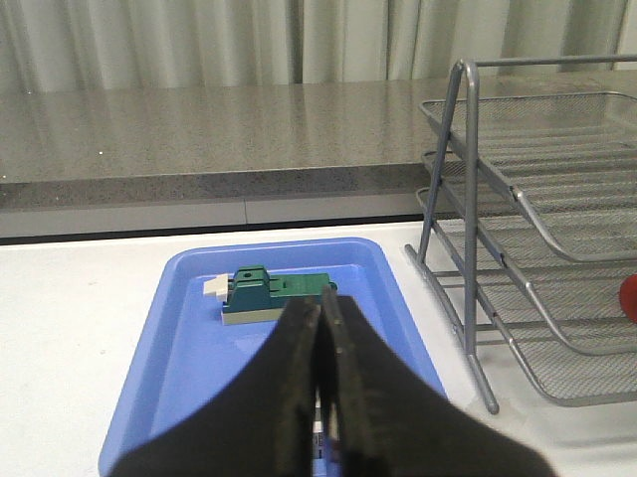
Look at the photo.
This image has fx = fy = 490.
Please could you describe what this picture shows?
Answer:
A blurry dark gripper is in front of a blue tray with a dark green object in it, on a white surface beside a grey metal wire rack that has a red object partly in view.
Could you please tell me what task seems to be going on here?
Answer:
The robot or hand-held gripper seems to be reaching over a tray, perhaps to pick up or place an object.
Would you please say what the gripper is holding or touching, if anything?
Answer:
The gripper shows up only as a dark, blurry shape, and it doesn't visibly hold anything.
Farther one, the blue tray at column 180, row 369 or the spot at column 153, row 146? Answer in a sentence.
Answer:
Between the spot at column 153, row 146 and the blue tray at column 180, row 369, the one that lies farther from the camera is the spot at column 153, row 146.
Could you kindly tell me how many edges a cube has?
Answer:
Twelve edges
